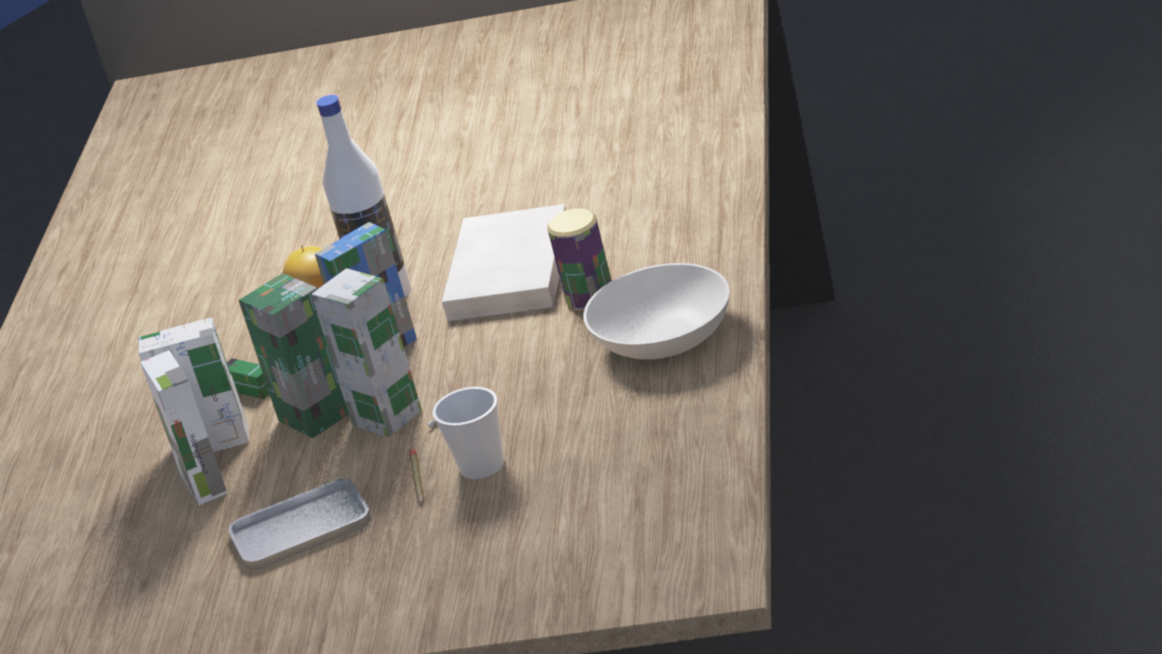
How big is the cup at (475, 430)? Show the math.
Actual span ≈ 10.9 cm
Edges: (457, 391), (496, 472)
Span in the image = √((496 − 457)² + (472 − 391)²) = 90 px
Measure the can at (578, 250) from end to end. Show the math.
Actual span ≈ 11.8 cm
Edges: (568, 210), (590, 298)
Span in the image = √((590 − 568)² + (298 − 210)²) = 91 px
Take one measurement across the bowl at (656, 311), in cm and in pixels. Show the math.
Actual span ≈ 18.3 cm
Edges: (587, 326), (728, 297)
Span in the image = √((728 − 587)² + (326 − 297)²) = 144 px
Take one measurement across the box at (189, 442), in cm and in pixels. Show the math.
Actual span ≈ 19.0 cm
Edges: (158, 355), (210, 499)
Span in the image = √((210 − 158)² + (499 − 355)²) = 153 px
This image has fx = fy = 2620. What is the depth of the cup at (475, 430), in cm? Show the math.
Depth = focal length × actual span ÷ span in the image = 2620 × 10.9 ÷ 90 = 317.3 cm
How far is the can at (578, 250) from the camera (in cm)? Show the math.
Depth = focal length × actual span ÷ span in the image = 2620 × 11.8 ÷ 91 = 339.7 cm
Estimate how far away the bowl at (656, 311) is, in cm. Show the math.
Depth = focal length × actual span ÷ span in the image = 2620 × 18.3 ÷ 144 = 333.0 cm
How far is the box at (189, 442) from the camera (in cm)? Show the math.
Depth = focal length × actual span ÷ span in the image = 2620 × 19.0 ÷ 153 = 325.4 cm
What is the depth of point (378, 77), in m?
4.199
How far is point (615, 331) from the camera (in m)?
3.357
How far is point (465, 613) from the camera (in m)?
2.939
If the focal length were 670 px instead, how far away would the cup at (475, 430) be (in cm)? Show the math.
Depth = focal length × actual span ÷ span in the image = 670 × 10.9 ÷ 90 = 81.1 cm
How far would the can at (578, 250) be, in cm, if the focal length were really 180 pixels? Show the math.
Depth = focal length × actual span ÷ span in the image = 180 × 11.8 ÷ 91 = 23.3 cm
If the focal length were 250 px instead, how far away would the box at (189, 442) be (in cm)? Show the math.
Depth = focal length × actual span ÷ span in the image = 250 × 19.0 ÷ 153 = 31.0 cm
